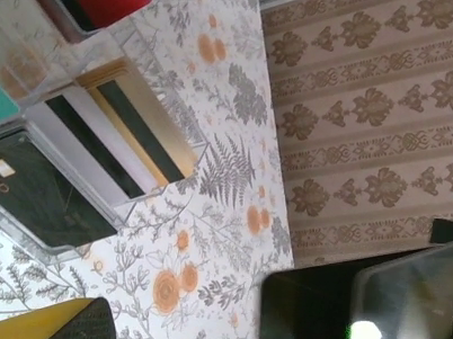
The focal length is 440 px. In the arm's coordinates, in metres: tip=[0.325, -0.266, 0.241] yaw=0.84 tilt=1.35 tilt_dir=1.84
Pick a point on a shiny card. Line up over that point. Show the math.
Shiny card: at (411, 330)
Spot straight below the gripper: (282, 316)
Offset right in the image ≈ 0.018 m
Offset up in the image ≈ -0.002 m
Image right, in the arm's axes = (cos(yaw), sin(yaw)) = (cos(0.84), sin(0.84)) = (0.667, 0.745)
Image up, in the arm's axes = (-sin(yaw), cos(yaw)) = (-0.745, 0.667)
Move = offset right * image right + offset up * image up = 0.018 * (0.667, 0.745) + (-0.002) * (-0.745, 0.667) = (0.013, 0.012) m
Target = tip + move = (0.325, -0.266) + (0.013, 0.012) = (0.338, -0.254) m
Length of the move = sqrt(0.013^2 + 0.012^2) = 0.018 m
Lined up to begin with (within 0.02 m)? 0.018 < 0.02, so yes
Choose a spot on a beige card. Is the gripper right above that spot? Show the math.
Beige card: at (152, 126)
Spot straight below the gripper: (282, 316)
Offset right in the image ≈ 0.090 m, ignoring height (the point only appears left of the landing spot because of the viewpoint)
Offset up in the image ≈ 0.136 m
Image right, in the arm's axes = (cos(yaw), sin(yaw)) = (cos(0.84), sin(0.84)) = (0.667, 0.745)
Image up, in the arm's axes = (-sin(yaw), cos(yaw)) = (-0.745, 0.667)
Move = offset right * image right + offset up * image up = 0.090 * (0.667, 0.745) + 0.136 * (-0.745, 0.667) = (-0.041, 0.158) m
Target = tip + move = (0.325, -0.266) + (-0.041, 0.158) = (0.284, -0.108) m
Length of the move = sqrt((-0.041)^2 + 0.158^2) = 0.163 m
Lined up (within 0.02 m)? 0.163 >= 0.02, so no
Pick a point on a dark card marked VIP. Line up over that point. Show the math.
Dark card marked VIP: at (23, 183)
Spot straight below the gripper: (282, 316)
Offset right in the image ≈ 0.063 m, ignoring height (the point only appears left of the landing spot because of the viewpoint)
Offset up in the image ≈ 0.098 m
Image right, in the arm's axes = (cos(yaw), sin(yaw)) = (cos(0.84), sin(0.84)) = (0.667, 0.745)
Image up, in the arm's axes = (-sin(yaw), cos(yaw)) = (-0.745, 0.667)
Move = offset right * image right + offset up * image up = 0.063 * (0.667, 0.745) + 0.098 * (-0.745, 0.667) = (-0.031, 0.112) m
Target = tip + move = (0.325, -0.266) + (-0.031, 0.112) = (0.294, -0.154) m
Length of the move = sqrt((-0.031)^2 + 0.112^2) = 0.116 m
Lined up to begin with (within 0.02 m)? 0.116 >= 0.02, so no
